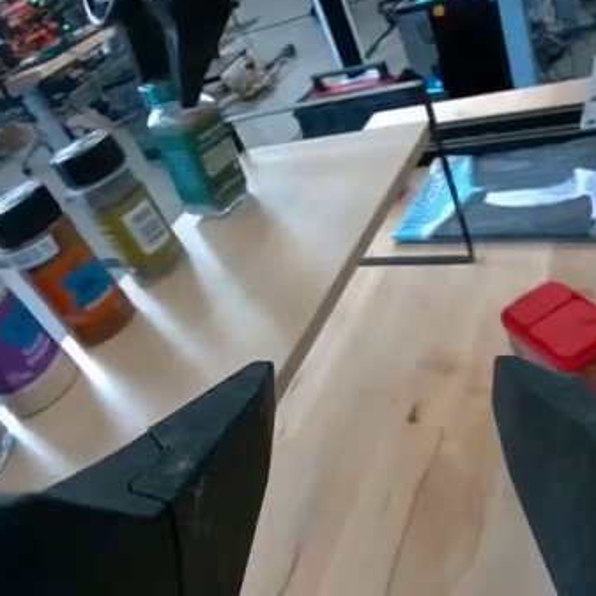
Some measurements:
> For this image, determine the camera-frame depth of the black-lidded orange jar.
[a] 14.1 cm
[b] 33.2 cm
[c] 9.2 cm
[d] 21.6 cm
b
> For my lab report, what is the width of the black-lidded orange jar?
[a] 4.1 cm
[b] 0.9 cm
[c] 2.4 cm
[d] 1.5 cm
a
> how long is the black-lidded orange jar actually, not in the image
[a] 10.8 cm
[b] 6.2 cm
a
